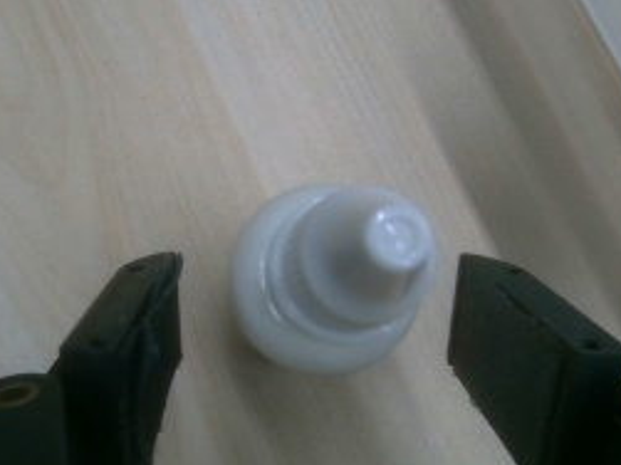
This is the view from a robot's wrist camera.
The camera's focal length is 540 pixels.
[INFO] distance camera to the surface at (597,431): 0.07 metres.
[INFO] extra camera distance the surface at (446,6) compared to the surface at (209,238): 0.02 metres.
[INFO] the surface at (221,302) z distance from camera: 0.13 metres.
[INFO] straight-line distance the surface at (597,431) to the surface at (493,369): 0.02 metres.
[INFO] range to the surface at (300,179): 0.14 metres.
[INFO] the surface at (493,369) depth: 0.09 metres.
